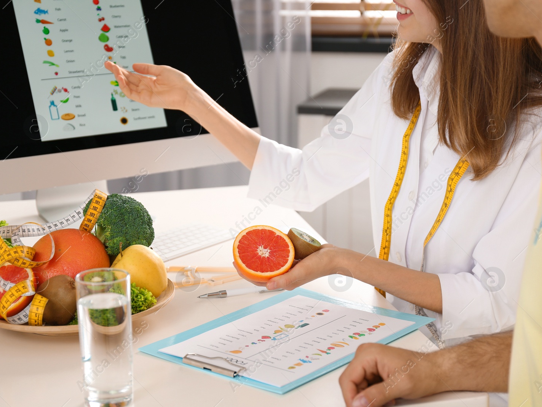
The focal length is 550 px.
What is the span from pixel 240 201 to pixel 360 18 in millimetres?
1637

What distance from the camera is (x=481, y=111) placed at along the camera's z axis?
3.80 ft

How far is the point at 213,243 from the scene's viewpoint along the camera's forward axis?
4.34ft

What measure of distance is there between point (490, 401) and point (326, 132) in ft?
2.78

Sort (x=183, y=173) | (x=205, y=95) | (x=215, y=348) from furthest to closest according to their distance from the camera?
(x=183, y=173) > (x=205, y=95) > (x=215, y=348)

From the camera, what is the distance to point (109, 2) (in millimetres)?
1280

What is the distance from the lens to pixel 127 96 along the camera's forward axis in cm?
128

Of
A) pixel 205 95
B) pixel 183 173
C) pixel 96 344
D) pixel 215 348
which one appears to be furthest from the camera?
pixel 183 173

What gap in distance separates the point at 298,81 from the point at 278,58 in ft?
0.51

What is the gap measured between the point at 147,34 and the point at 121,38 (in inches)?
2.7

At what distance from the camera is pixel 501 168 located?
1.12 metres

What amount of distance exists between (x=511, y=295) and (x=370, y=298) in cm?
26

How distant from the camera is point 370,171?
4.88 feet

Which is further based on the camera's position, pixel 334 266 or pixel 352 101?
pixel 352 101

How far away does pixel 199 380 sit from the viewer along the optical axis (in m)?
0.75

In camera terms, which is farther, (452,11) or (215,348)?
(452,11)

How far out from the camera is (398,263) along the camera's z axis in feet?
4.20

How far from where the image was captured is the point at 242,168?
2.88 m

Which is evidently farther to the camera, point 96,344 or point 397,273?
point 397,273

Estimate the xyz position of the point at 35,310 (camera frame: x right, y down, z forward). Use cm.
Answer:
(-35, 16, 83)

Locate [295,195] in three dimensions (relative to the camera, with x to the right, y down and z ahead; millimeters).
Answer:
(71, -23, 1580)

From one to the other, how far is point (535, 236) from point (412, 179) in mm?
616

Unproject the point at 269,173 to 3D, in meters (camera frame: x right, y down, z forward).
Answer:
(0.00, -0.08, 1.52)
